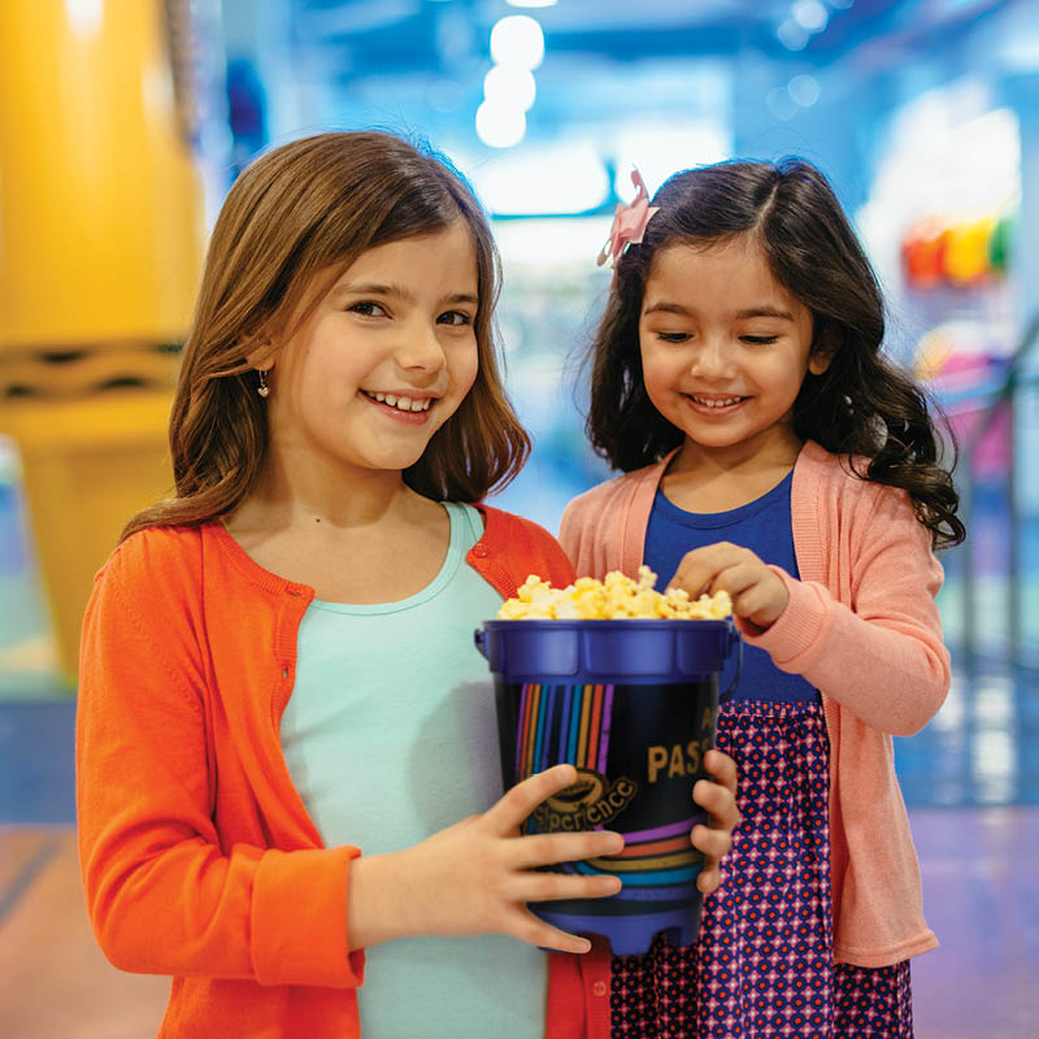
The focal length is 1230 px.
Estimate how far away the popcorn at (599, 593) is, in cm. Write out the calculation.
Opposite edges: (503, 603), (730, 603)
True size ≈ 17.1 cm
Apparent size = 730 − 503 = 227 px
Depth = focal length × true size ÷ apparent size = 1230 × 17.1 ÷ 227 = 92.7 cm
